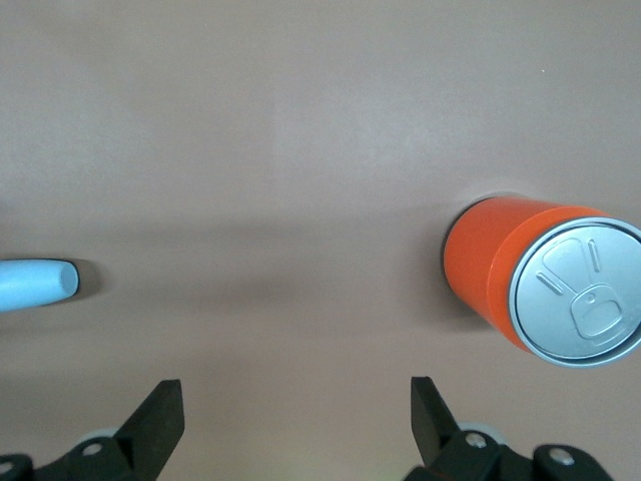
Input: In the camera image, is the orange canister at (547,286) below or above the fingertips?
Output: Above
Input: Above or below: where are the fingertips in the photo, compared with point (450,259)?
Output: Below
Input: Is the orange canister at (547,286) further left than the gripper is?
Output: No
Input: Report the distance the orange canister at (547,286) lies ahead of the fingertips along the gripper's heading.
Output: Roughly 0.238 m
